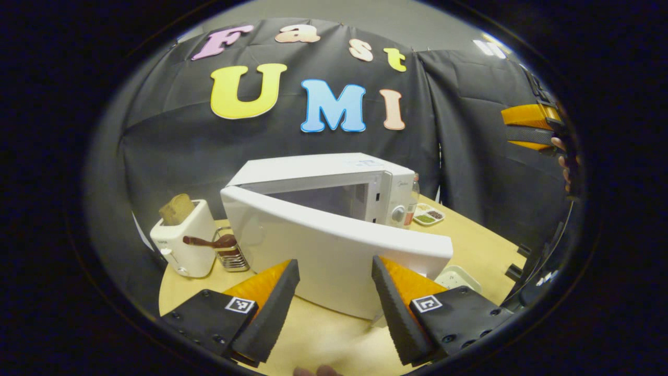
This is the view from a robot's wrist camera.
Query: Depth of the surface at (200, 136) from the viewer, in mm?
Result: 449 mm, roughly.
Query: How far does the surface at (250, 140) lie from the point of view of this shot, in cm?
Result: It's about 58.0 cm away.
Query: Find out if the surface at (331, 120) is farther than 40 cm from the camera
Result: Yes
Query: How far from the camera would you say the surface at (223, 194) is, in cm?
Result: About 24.2 cm.
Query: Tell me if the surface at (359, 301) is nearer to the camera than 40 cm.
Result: Yes
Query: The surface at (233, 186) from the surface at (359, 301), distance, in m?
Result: Around 0.302 m.
